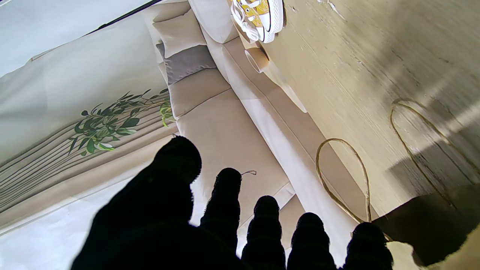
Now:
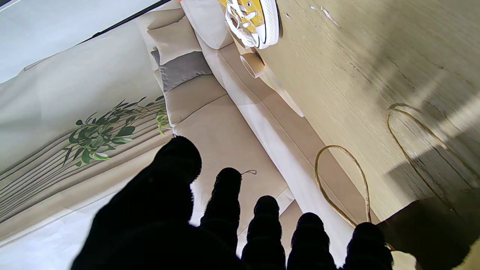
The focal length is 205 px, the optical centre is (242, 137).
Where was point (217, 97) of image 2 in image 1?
[221, 91]
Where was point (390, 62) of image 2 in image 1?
[395, 56]
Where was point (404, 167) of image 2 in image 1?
[406, 163]
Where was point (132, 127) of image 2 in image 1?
[137, 119]
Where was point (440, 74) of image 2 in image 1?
[445, 67]
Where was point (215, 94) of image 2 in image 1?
[218, 88]
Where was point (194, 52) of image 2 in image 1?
[199, 45]
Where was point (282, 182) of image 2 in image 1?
[283, 176]
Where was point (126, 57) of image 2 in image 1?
[131, 49]
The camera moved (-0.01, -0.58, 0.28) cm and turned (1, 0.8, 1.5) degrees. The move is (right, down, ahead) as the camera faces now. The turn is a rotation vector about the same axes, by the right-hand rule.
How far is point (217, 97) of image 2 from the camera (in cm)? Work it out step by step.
Same point in image 1: (221, 91)
Lens distortion: small
Without the rotation = (221, 91) rotated by (-1, -0.8, -1.5) degrees = (217, 95)
Parallax in y = 95 - 97 = -2 px, too small to triangulate
Depth: about 67.2 cm
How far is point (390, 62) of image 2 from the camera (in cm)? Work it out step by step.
Same point in image 1: (395, 56)
Lens distortion: small
Without the rotation = (395, 56) rotated by (-1, -0.8, -1.5) degrees = (387, 57)
Parallax in y = 57 - 62 = -5 px, too small to triangulate
Depth: about 19.2 cm
